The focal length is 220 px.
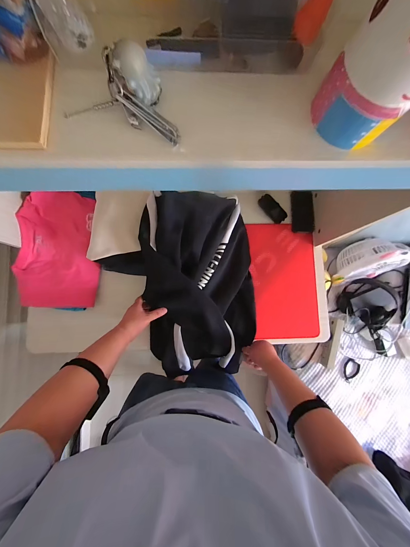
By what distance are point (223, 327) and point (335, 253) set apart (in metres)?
0.661

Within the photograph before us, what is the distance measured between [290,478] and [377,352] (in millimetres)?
1001

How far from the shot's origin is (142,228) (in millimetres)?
582

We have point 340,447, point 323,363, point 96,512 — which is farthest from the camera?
point 323,363

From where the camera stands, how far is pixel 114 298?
748 mm

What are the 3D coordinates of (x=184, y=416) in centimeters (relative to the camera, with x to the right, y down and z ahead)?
(-3.5, 24.0, 36.1)

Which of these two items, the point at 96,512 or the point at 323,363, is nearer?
the point at 96,512

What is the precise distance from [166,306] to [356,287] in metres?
0.872

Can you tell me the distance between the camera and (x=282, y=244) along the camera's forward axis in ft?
2.444

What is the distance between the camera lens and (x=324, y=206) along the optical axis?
0.712 meters

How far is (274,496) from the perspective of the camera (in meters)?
0.235

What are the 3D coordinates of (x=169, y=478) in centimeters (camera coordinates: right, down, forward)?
(-4.0, 23.1, 24.2)

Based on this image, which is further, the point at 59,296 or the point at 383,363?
the point at 383,363

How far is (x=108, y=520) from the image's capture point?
0.630 feet

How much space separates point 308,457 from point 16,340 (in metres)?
1.047

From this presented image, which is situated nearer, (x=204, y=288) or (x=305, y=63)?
(x=305, y=63)

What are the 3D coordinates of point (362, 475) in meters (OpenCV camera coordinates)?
(0.231, 0.296, 0.316)

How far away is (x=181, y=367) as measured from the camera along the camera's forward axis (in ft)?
2.396

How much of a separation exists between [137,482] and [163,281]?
45.0 centimetres

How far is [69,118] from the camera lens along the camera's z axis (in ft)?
0.877

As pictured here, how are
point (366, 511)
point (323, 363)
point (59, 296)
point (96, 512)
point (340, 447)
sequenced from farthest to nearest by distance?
point (323, 363), point (59, 296), point (340, 447), point (366, 511), point (96, 512)

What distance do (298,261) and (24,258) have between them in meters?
0.893

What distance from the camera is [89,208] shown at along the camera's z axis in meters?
0.703
